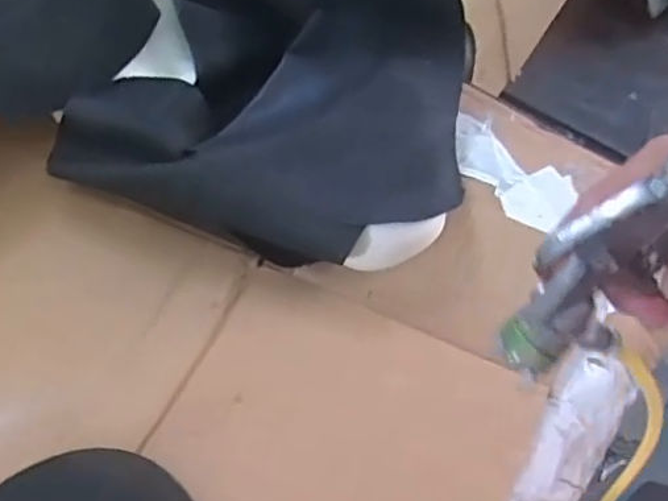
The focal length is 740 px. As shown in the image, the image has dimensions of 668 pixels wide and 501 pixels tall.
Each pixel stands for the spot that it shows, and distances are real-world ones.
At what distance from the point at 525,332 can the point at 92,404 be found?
424mm

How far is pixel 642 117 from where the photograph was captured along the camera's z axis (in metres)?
1.658

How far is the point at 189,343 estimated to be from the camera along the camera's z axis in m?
0.663

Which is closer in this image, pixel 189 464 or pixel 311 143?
pixel 189 464

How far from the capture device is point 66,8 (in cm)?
71.2

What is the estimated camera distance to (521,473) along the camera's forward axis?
0.603 metres

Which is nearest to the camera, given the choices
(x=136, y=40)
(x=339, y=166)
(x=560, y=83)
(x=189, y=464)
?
(x=189, y=464)

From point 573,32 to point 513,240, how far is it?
114.6 centimetres

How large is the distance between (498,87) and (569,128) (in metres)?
0.708

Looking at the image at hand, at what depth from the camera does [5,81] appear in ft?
2.290

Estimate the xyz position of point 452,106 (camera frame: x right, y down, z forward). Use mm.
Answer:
(131, -159, 814)

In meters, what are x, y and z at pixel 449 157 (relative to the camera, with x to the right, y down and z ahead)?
(0.117, -0.093, 0.742)

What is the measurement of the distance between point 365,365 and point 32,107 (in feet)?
1.293

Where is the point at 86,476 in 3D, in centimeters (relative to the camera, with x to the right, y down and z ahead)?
(-19.1, 17.5, 57.5)

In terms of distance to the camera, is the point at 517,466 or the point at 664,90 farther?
the point at 664,90

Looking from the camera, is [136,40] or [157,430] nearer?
[157,430]

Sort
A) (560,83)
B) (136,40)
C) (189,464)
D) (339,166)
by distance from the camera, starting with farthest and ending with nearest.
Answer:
(560,83), (136,40), (339,166), (189,464)

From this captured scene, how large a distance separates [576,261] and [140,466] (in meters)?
0.406

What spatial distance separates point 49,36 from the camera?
710mm

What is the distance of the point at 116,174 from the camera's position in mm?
694

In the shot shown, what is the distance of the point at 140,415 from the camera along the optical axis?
24.55 inches

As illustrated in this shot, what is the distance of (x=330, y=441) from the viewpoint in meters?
0.613

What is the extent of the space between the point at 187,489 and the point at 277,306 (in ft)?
0.603
